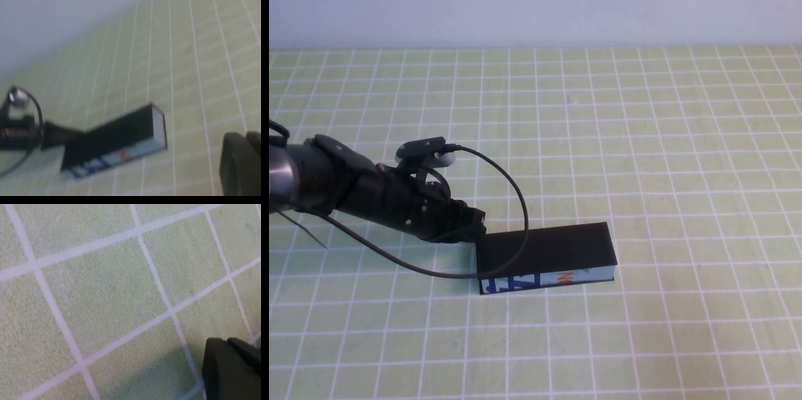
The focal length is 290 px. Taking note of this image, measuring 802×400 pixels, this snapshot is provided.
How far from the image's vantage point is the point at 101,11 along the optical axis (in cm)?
83.4

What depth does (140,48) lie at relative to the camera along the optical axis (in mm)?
638

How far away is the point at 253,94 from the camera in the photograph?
0.380 meters

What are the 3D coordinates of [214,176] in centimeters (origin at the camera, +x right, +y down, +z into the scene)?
(9.7, 9.1, 33.9)

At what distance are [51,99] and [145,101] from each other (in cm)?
32.1

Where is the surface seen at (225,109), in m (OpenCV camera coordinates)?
(0.127, 0.016, 0.390)

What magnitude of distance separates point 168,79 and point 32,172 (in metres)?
0.314

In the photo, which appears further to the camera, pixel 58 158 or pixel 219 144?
pixel 58 158

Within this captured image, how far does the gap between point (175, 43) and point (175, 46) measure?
0.036ft

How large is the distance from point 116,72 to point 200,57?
7.88 inches

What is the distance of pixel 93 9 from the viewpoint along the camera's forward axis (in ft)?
2.719

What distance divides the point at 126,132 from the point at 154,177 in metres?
0.074

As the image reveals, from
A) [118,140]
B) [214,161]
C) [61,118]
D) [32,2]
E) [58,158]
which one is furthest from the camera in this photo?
[32,2]

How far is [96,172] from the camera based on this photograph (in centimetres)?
45.6

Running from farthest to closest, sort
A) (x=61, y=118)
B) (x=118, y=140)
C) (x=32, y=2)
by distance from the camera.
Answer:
(x=32, y=2) → (x=61, y=118) → (x=118, y=140)

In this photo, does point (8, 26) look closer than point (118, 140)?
No

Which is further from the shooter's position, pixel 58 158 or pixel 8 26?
pixel 8 26

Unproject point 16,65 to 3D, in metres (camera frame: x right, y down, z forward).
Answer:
(-0.399, -0.115, 1.035)

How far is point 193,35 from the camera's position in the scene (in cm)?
54.9

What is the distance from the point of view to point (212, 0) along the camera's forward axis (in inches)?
23.16

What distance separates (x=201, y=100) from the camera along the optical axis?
1.402 feet

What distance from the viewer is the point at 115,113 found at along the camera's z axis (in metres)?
0.532

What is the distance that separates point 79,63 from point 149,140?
1.455 feet
